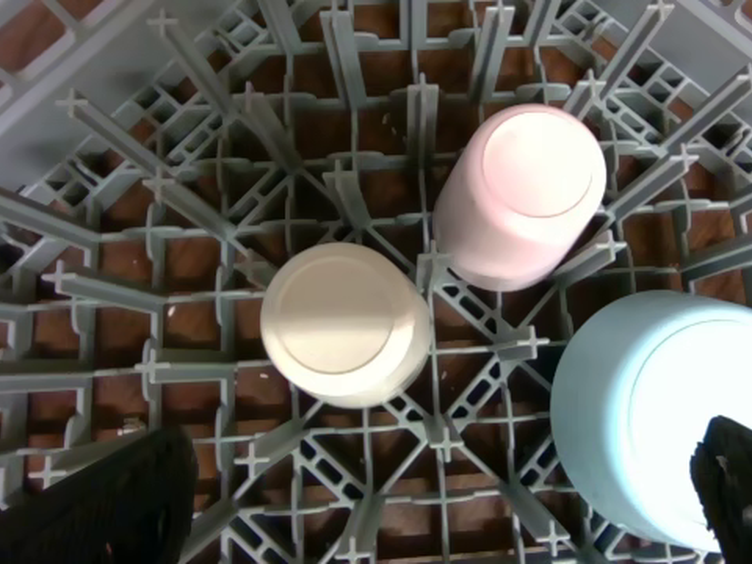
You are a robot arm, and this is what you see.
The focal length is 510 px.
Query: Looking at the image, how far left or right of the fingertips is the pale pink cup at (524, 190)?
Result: 3.4 cm right.
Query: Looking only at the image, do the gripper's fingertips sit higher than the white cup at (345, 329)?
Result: No.
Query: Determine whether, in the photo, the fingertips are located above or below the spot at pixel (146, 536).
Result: Above.
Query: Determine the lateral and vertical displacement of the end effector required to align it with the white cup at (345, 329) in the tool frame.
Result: 3.4 cm left, then 2.4 cm down.
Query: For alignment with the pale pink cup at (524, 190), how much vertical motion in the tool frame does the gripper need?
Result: 2.0 cm up.
